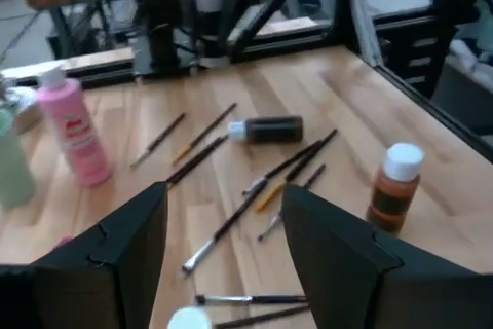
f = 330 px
If a spotlight sweeping sideways lit the bottle at (62, 103) first and then the white cap at (404, 159), which way was it moving, right or left?
a) left
b) right
b
Shifting my gaze from the white cap at (404, 159) to the bottle at (62, 103) in this shot, do my eyes move right or left?
a) left
b) right
a
Rejecting the object shown lower in the frame, which of the bottle at (62, 103) or the white cap at (404, 159) would be chosen?
a) the bottle
b) the white cap
a
